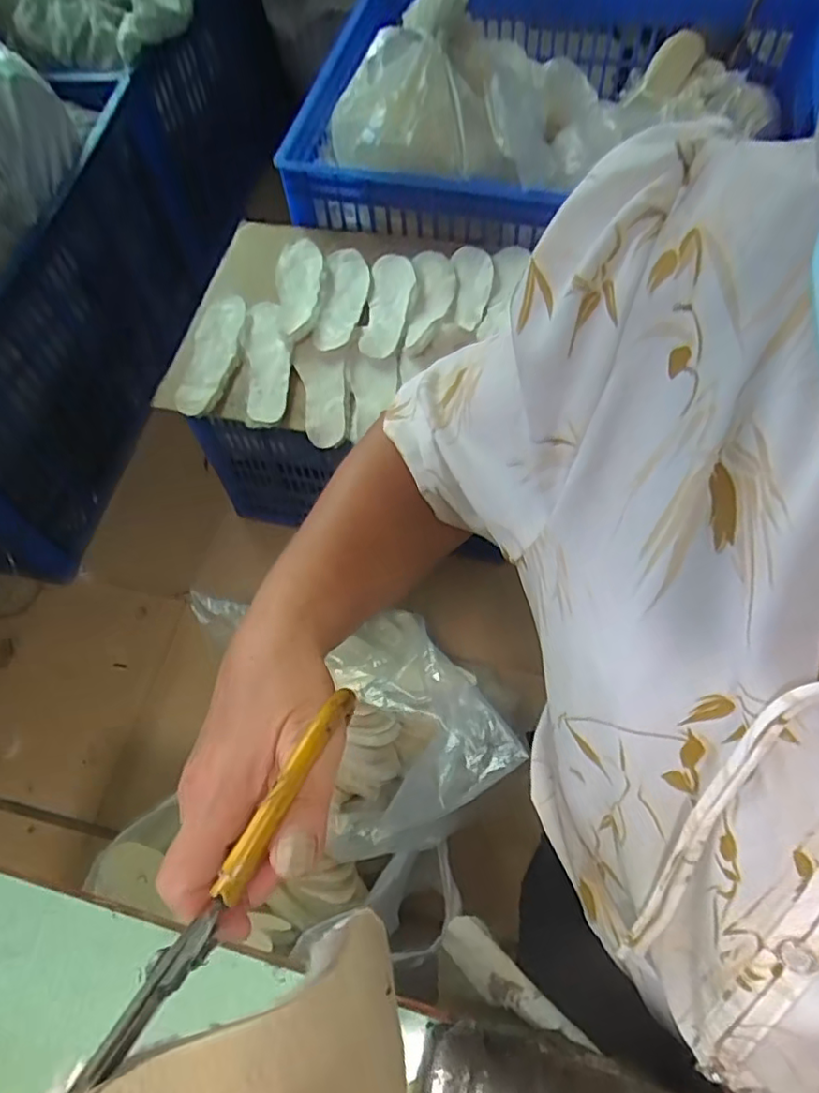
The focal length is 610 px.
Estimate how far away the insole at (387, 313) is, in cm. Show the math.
Endpoints: (398, 254), (378, 360)
True size ≈ 19.7 cm
Size in pixels = √((398 − 378)² + (360 − 254)²) = 108 px
Distance = focal length × true size ÷ size in pixels = 610 × 19.7 ÷ 108 = 111.3 cm
